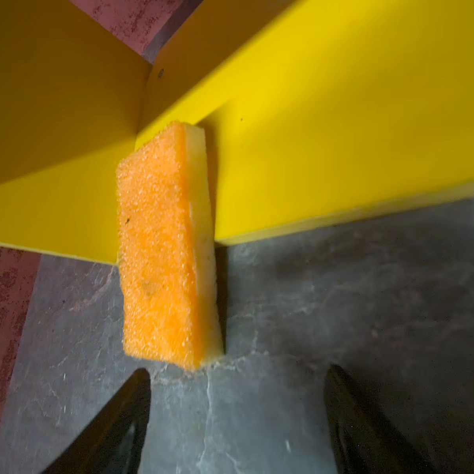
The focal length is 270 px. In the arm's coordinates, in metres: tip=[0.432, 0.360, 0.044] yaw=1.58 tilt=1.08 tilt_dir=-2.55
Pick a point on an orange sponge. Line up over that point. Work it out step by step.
Orange sponge: at (165, 262)
Where the gripper would land: (277, 375)
Gap right in the image ≈ -0.046 m
Gap up in the image ≈ 0.048 m
Image right, in the arm's axes = (cos(yaw), sin(yaw)) = (cos(1.58), sin(1.58)) = (-0.009, 1.000)
Image up, in the arm's axes = (-sin(yaw), cos(yaw)) = (-1.000, -0.009)
Move = gap right × image right + gap up × image up = -0.046 × (-0.009, 1.000) + 0.048 × (-1.000, -0.009) = (-0.048, -0.046) m
Goal = tip + move = (0.432, 0.360) + (-0.048, -0.046) = (0.384, 0.314) m
Distance to move = √((-0.048)² + (-0.046)²) = 0.066 m
Already lined up (within 0.02 m)? 0.066 ≥ 0.02, so no
